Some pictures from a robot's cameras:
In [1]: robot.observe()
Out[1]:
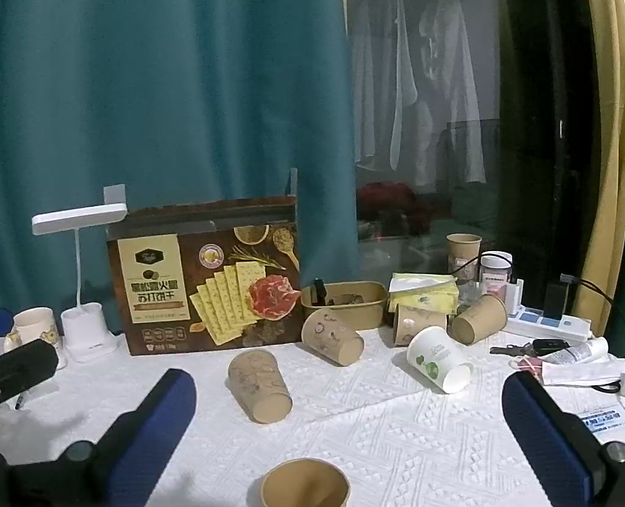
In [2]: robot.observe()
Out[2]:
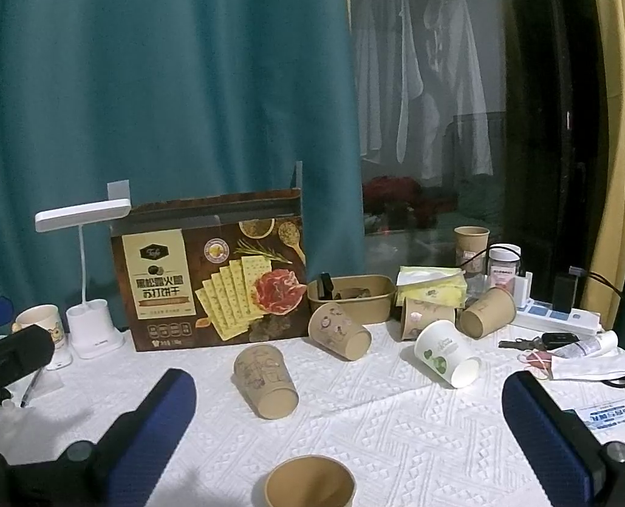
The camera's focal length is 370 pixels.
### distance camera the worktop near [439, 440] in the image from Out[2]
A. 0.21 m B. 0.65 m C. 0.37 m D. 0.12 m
C

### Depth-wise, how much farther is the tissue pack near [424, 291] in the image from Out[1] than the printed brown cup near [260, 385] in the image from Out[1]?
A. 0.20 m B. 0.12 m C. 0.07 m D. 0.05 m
A

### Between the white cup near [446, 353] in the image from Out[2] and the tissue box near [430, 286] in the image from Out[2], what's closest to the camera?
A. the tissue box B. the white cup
B

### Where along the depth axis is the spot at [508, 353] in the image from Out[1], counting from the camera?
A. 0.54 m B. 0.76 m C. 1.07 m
A

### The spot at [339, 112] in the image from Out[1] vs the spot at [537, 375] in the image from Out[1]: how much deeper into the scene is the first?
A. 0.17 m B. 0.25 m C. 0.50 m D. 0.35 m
A

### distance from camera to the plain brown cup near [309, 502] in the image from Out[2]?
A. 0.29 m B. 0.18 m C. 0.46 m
A

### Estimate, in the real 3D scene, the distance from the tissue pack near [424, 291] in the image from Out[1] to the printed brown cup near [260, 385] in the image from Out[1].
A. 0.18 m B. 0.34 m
B

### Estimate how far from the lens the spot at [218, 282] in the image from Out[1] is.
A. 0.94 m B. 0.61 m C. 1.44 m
B

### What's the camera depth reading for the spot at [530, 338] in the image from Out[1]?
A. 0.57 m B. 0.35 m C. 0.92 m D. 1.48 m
A

